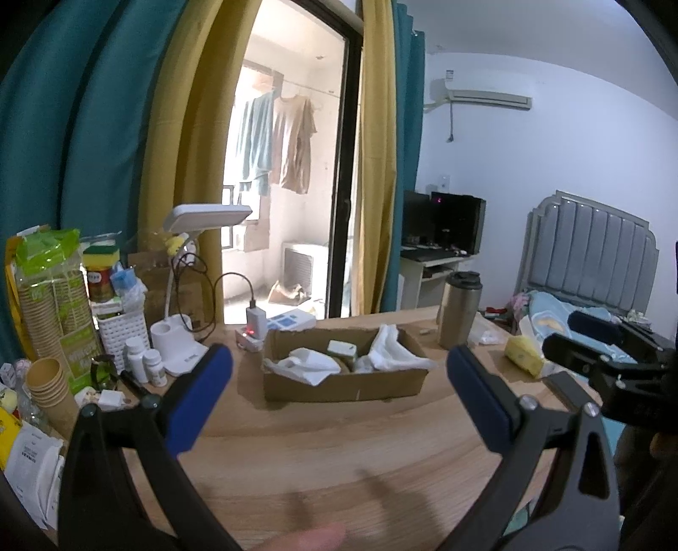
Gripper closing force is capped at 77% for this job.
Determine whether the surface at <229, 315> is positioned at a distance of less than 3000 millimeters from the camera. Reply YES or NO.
YES.
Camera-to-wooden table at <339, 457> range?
273 millimeters.
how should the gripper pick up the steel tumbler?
Grip it around the middle of its body and keep it upright in case there's liquid inside.
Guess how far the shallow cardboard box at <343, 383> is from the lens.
357 millimeters.
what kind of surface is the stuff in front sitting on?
a light wood-look tabletop
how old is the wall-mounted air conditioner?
Can't tell its age from a photo.
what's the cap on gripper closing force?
77%
